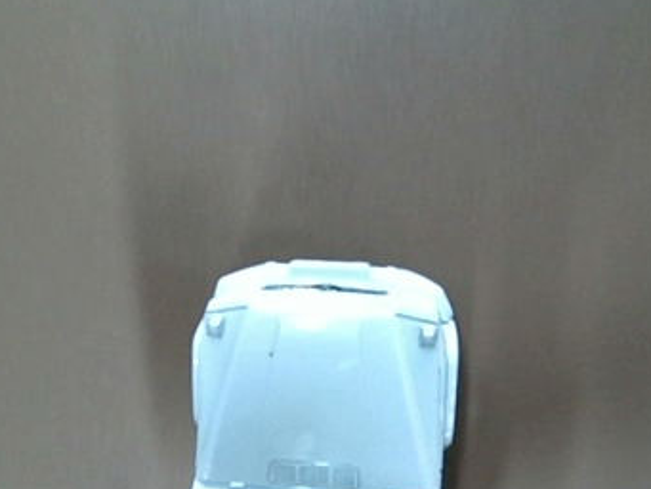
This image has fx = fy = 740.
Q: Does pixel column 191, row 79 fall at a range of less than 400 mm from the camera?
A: yes
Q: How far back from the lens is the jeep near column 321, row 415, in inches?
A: I'd say 5.4 in.
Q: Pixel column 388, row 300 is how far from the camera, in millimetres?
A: 141 mm from the camera.
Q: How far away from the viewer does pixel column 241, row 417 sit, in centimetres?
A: About 13.9 cm.
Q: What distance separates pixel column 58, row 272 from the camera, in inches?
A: Depth: 6.7 in.
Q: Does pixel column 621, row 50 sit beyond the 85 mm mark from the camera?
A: yes
